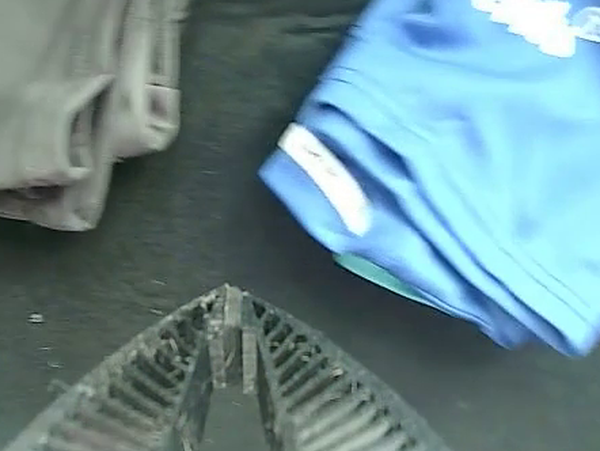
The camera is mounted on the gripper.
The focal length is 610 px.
### distance from camera to point (7, 71) (cm)? Tell me briefly.
Close to 24.2cm.

### How far is point (469, 11) away from point (486, 427) (cm)? Tell me briefly.
About 19.5cm.

### Tell me the distance from the viewpoint to point (486, 427). Answer in cm. Answer in a sentence.
The depth is 31.1cm.

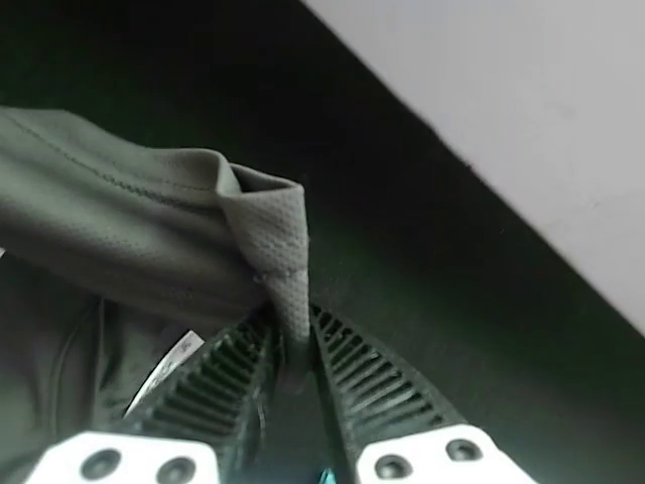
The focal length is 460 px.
### distance from camera to point (573, 303) (cm)? Tell me briefly.
Close to 40.5cm.

### How far is point (573, 303) away from point (56, 420) (cm)? Tell me briefly.
About 39.8cm.

### Tell me the distance from the viewpoint to point (364, 269). Answer in cm. Answer in a sentence.
The depth is 31.6cm.

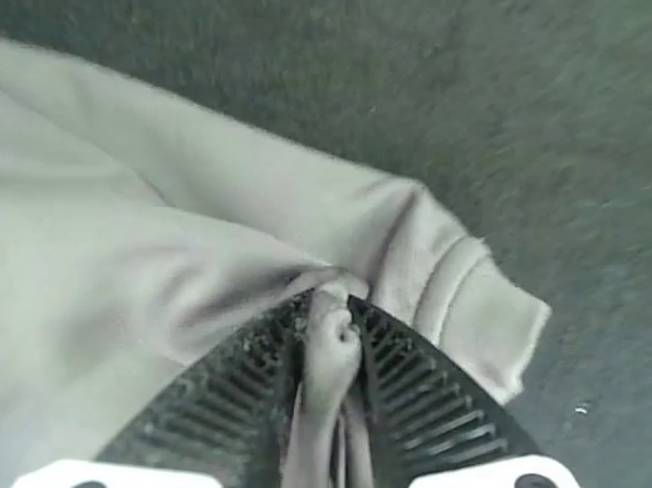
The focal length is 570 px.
### distance from camera to point (256, 472) (cm)? Tell me briefly.
Close to 8.6cm.

### How far is point (320, 301) away from point (234, 218) (cm)? Tell me briefly.
About 3.6cm.

### Tell me the distance from the viewpoint to point (271, 0). Answer in cm. Answer in a sentence.
The depth is 15.3cm.

